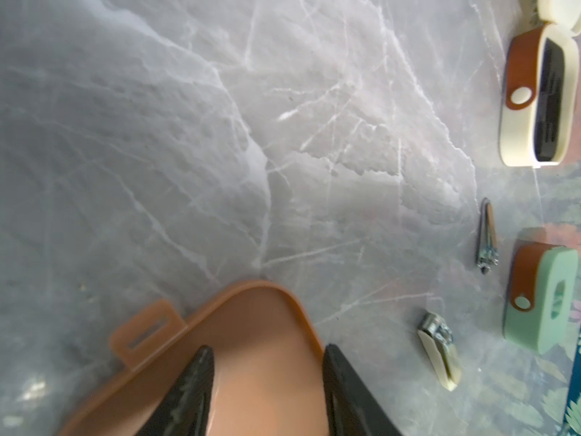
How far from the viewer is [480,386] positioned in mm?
276

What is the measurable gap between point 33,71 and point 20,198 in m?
0.04

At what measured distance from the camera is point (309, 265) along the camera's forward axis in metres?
0.13

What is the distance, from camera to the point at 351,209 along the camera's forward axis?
13.8 centimetres

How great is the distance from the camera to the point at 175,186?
8.8 cm

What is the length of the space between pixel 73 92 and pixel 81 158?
1.9cm

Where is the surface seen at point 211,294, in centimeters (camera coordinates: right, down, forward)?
(-3.4, 3.0, 9.9)

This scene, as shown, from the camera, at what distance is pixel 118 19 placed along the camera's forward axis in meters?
0.07

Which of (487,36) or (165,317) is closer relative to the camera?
(165,317)

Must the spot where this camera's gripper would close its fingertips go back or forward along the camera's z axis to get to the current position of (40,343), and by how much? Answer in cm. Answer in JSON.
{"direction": "back", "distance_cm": 2.4}

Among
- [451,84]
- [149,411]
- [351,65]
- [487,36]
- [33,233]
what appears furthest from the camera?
[487,36]

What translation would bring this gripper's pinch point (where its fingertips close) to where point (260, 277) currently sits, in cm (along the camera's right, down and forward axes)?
(-0.7, -2.5, 1.7)

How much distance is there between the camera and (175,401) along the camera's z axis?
0.209 feet

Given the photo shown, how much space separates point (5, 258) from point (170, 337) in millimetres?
55

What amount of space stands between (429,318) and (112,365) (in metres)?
0.20

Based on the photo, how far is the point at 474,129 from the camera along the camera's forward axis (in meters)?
0.20

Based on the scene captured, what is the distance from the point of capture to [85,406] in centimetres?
7.8

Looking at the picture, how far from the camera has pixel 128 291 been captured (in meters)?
0.08

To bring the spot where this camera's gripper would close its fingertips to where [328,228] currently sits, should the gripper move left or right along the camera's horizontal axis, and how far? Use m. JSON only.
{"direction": "right", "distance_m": 0.026}

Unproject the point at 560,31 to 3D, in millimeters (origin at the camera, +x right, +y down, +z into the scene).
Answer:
(227, -148, 225)

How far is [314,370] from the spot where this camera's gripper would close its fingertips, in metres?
0.05

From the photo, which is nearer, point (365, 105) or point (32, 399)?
point (32, 399)

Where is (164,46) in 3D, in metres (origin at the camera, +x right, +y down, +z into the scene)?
(-0.044, -0.056, 0.082)

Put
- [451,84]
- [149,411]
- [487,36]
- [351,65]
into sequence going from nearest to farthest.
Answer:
[149,411] → [351,65] → [451,84] → [487,36]

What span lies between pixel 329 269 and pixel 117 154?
0.11 meters

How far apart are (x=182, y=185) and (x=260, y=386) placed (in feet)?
0.30

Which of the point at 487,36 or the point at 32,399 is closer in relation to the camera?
the point at 32,399
